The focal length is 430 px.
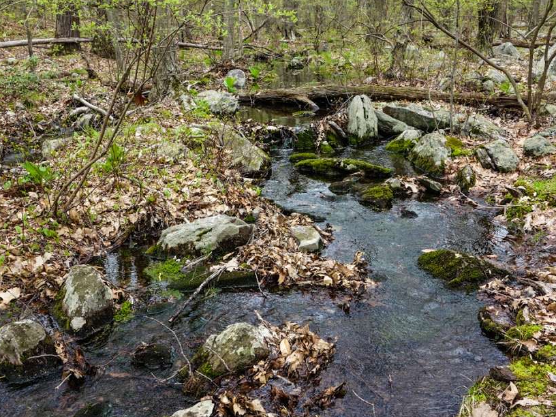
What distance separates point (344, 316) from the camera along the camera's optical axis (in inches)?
197

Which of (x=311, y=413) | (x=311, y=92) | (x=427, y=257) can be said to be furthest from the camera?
(x=311, y=92)

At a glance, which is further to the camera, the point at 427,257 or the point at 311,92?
the point at 311,92

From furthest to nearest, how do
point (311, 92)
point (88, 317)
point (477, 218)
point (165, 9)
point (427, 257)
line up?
point (311, 92), point (165, 9), point (477, 218), point (427, 257), point (88, 317)

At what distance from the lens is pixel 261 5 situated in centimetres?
1128

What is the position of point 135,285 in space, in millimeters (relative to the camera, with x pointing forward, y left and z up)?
(5620, 1838, -991)

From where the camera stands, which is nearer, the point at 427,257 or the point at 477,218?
the point at 427,257

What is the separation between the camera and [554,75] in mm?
14452

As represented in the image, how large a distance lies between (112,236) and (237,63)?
487 inches

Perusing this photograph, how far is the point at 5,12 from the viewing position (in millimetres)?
13637

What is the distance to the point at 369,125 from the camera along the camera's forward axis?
11.7 metres

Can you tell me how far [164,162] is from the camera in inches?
314

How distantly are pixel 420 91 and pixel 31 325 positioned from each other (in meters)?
12.1

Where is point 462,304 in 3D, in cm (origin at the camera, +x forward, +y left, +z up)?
(511, -222, -115)

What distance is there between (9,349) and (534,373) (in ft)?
15.6

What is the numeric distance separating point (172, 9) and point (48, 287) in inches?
270

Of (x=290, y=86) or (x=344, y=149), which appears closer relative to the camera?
(x=344, y=149)

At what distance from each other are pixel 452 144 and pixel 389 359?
7060 mm

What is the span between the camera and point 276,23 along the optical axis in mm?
24882

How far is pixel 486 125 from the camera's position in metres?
10.4

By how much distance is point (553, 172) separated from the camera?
26.1 ft

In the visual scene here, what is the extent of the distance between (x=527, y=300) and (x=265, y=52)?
13.6 metres

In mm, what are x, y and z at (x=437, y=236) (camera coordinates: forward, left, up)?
(6824, -2551, -452)
